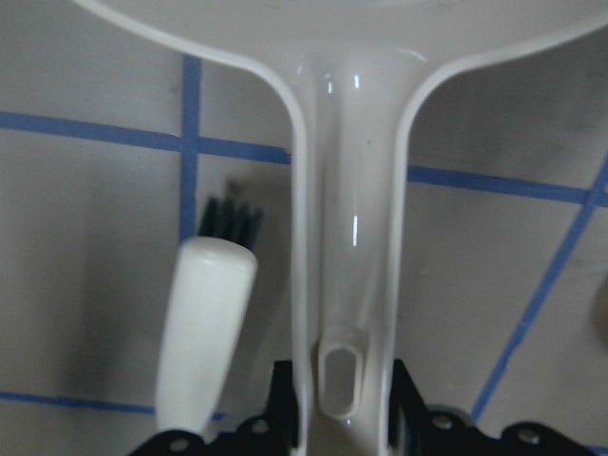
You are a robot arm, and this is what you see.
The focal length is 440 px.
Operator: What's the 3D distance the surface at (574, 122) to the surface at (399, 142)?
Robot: ~153 mm.
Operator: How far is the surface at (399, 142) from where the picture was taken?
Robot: ~149 mm.
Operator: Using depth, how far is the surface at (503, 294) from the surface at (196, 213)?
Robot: ~213 mm.
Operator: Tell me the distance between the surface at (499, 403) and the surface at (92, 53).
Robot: ~379 mm.
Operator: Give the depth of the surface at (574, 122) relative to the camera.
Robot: ~243 mm.
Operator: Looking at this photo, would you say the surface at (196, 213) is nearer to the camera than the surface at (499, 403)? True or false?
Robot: True.
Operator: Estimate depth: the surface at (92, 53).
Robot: ~225 mm.
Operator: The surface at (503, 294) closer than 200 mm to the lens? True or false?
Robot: False.
